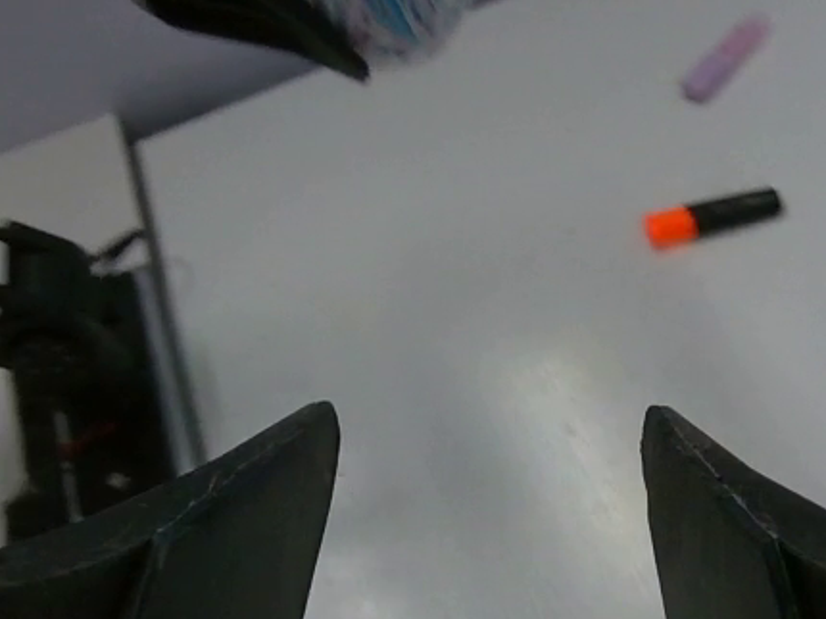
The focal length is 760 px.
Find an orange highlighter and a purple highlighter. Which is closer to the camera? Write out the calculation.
Orange highlighter: pixel (684, 223), depth: about 57.7 cm
Purple highlighter: pixel (715, 70), depth: about 67.1 cm
Depths: 57.7 < 67.1
Answer: orange highlighter
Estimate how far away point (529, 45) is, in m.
0.728
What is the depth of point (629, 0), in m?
0.739
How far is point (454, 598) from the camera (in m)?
0.479
